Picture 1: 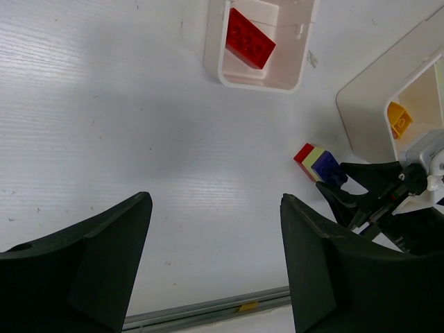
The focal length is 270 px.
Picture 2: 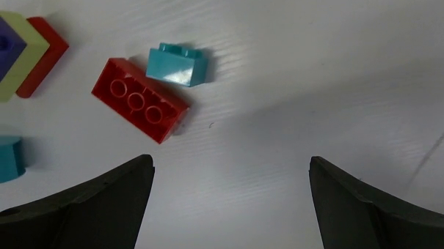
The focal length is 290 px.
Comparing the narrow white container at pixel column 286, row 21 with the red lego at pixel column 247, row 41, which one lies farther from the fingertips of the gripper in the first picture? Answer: The narrow white container
